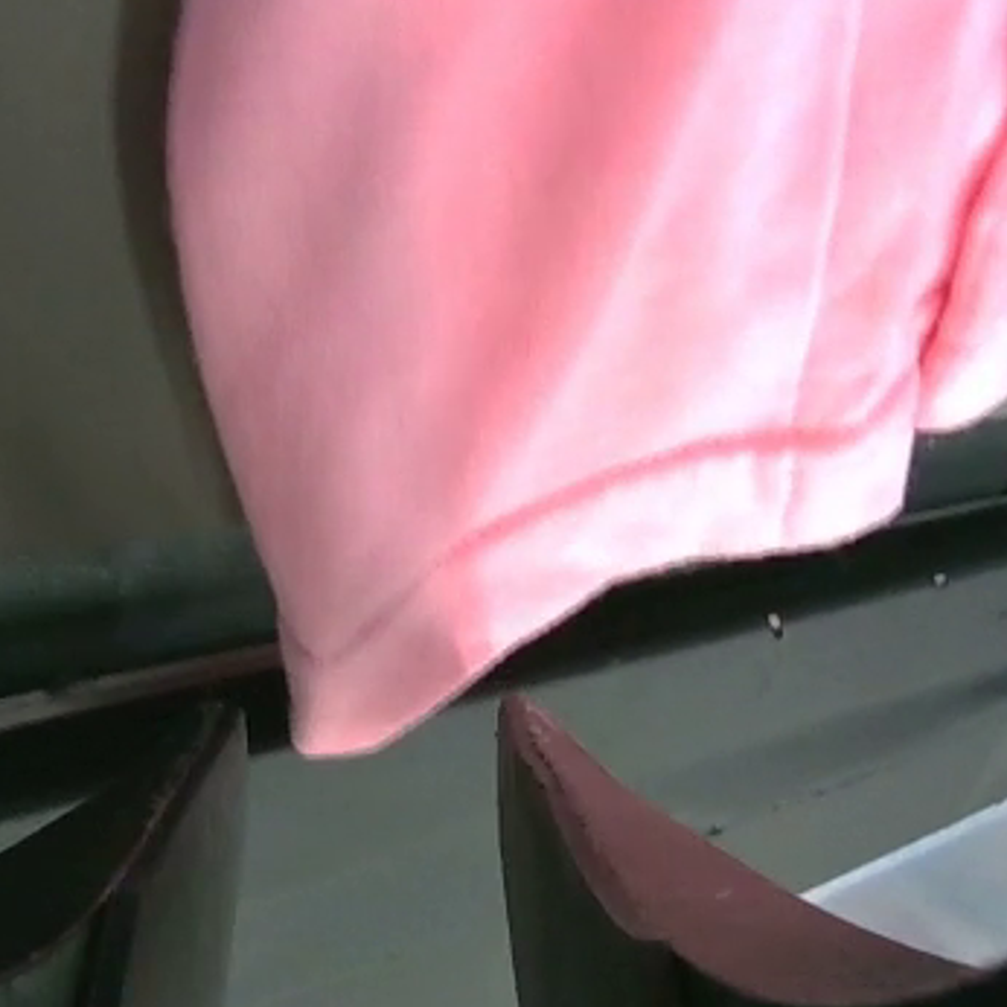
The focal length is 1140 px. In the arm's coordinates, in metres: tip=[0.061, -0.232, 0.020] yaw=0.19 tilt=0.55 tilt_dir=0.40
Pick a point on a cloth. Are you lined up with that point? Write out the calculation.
Cloth: at (618, 196)
Spot straight below the gripper: (365, 715)
Gap right in the image ≈ 0.030 m
Gap up in the image ≈ 0.066 m
Image right, in the arm's axes = (cos(yaw), sin(yaw)) = (cos(0.19), sin(0.19)) = (0.982, 0.189)
Image up, in the arm's axes = (-sin(yaw), cos(yaw)) = (-0.189, 0.982)
Move = gap right × image right + gap up × image up = 0.030 × (0.982, 0.189) + 0.066 × (-0.189, 0.982) = (0.017, 0.070) m
Target = tip + move = (0.061, -0.232) + (0.017, 0.070) = (0.078, -0.162) m
Length of the move = √(0.017² + 0.070²) = 0.072 m
Lined up (within 0.02 m)? 0.072 ≥ 0.02, so no
